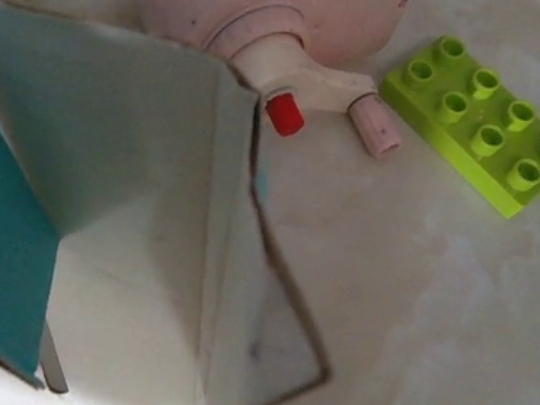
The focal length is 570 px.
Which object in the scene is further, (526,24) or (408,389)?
(526,24)

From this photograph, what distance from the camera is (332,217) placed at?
19.2 centimetres

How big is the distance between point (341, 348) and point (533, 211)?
0.278ft

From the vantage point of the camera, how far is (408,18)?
0.234 metres

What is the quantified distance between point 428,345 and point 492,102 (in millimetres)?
88

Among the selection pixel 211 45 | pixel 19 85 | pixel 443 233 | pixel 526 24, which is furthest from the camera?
pixel 526 24

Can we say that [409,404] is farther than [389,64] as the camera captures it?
No

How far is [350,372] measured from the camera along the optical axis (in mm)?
170

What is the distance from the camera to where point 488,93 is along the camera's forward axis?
0.208 meters

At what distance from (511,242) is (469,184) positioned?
0.024 meters

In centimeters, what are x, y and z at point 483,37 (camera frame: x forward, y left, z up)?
(23.7, -8.1, 6.2)

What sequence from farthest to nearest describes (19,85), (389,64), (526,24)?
(526,24)
(389,64)
(19,85)

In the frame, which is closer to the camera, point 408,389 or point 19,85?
point 19,85

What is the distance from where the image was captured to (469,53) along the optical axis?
232 mm

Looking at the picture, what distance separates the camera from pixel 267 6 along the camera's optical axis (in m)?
0.165

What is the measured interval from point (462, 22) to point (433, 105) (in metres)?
0.052

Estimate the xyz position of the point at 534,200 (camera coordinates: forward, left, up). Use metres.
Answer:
(0.208, -0.089, 0.000)

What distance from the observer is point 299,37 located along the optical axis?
0.566 feet

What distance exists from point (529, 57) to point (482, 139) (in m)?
0.056

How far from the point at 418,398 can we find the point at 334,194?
0.227 feet

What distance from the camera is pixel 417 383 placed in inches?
6.78

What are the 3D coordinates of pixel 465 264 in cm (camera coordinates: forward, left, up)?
(19.2, -6.2, -2.0)

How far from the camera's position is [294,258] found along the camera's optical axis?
0.183 metres
